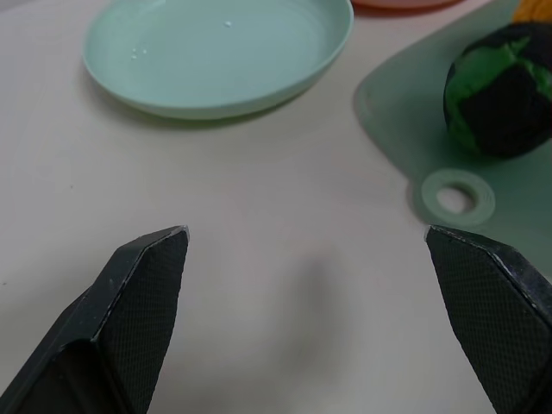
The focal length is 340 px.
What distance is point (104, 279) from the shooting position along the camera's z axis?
66 mm

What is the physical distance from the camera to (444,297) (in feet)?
0.30

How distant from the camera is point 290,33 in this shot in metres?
0.27

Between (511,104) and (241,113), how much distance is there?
0.14 meters

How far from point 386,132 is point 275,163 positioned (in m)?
0.07

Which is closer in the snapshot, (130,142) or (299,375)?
(299,375)

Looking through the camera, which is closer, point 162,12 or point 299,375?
point 299,375

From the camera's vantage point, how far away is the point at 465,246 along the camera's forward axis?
8.0cm

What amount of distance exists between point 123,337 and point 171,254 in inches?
1.10

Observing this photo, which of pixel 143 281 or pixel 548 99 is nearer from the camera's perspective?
pixel 143 281

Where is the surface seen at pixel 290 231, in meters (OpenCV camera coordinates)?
(0.007, 0.011, 0.168)

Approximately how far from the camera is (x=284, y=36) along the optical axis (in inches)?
10.40

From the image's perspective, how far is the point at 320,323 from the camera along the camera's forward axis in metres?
0.14

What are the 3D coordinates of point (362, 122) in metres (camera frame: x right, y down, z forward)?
(0.053, -0.052, 0.208)

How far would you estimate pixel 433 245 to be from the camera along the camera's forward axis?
96 mm

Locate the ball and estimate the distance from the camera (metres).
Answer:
(500, 89), 0.147 metres

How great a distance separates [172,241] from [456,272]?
7.3 centimetres

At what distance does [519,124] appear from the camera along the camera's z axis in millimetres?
149
